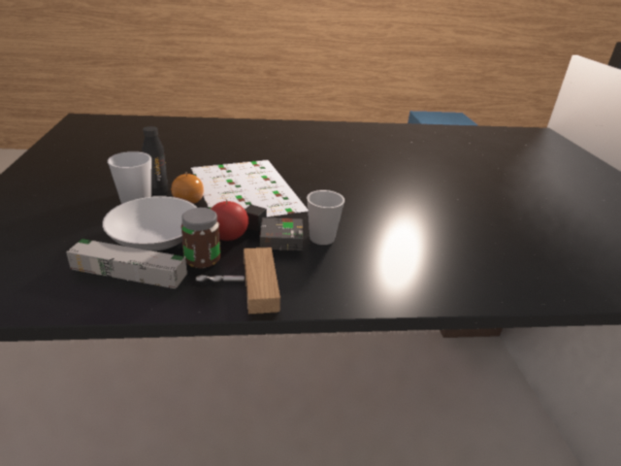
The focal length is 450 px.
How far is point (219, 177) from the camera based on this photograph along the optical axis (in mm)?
1145

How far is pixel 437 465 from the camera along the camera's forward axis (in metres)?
1.493

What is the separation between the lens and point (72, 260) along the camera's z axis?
780mm

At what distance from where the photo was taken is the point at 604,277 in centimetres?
87.7

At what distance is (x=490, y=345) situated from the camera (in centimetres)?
198.2

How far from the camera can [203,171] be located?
45.97 inches

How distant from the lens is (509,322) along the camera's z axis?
0.771m

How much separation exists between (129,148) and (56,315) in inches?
27.06

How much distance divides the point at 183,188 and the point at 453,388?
52.97 inches

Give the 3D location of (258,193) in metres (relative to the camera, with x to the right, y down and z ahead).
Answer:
(-0.124, -0.094, 1.082)

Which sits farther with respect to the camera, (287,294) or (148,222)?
(148,222)

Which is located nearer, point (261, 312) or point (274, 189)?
point (261, 312)

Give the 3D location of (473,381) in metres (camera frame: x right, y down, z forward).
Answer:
(0.648, 0.590, 1.805)

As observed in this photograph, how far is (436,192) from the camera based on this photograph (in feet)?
3.772

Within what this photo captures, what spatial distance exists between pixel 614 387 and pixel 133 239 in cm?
144.0

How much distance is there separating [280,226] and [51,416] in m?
1.233

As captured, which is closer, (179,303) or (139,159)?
(179,303)
